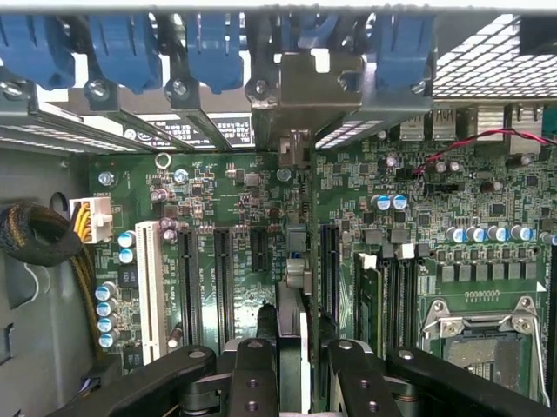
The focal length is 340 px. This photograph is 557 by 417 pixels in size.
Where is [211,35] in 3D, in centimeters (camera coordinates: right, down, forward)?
(-1.4, -3.8, 7.2)

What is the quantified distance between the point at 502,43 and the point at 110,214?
0.627 feet

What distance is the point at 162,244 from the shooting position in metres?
0.195

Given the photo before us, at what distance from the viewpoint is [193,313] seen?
200 mm

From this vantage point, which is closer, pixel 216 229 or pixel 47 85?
pixel 47 85

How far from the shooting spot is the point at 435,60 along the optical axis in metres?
0.090

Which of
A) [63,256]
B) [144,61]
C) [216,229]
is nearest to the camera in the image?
[144,61]

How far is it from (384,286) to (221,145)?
12.4 centimetres

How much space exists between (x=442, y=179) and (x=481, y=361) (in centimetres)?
11.7

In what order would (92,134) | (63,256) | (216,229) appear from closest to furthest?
(92,134) → (63,256) → (216,229)

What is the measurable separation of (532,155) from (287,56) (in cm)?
19.2

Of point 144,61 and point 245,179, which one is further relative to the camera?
point 245,179

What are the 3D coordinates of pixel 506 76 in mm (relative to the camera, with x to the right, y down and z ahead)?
(88, -52, 130)

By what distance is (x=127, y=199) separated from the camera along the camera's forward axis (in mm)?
194

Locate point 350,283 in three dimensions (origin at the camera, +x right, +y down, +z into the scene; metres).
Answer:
(0.043, 0.042, 0.203)

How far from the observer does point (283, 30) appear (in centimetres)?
8.0

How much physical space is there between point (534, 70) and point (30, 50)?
0.510 ft

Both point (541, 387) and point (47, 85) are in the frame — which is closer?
point (47, 85)

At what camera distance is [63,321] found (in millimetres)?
176

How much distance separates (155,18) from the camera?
0.075m

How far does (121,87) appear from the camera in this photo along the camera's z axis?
85 millimetres

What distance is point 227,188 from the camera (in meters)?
0.197

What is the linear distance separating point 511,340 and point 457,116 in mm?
143
